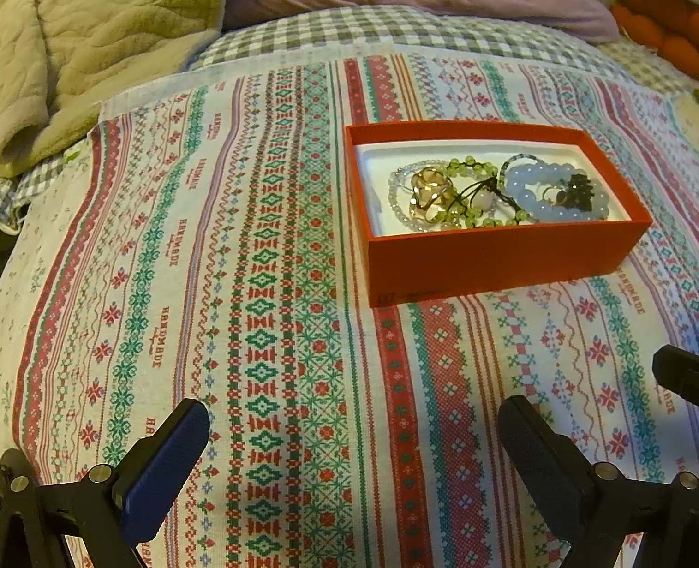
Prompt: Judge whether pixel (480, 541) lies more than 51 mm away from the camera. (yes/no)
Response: yes

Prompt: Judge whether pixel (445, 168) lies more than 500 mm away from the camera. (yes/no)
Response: no

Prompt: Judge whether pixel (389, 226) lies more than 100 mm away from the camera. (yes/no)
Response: yes

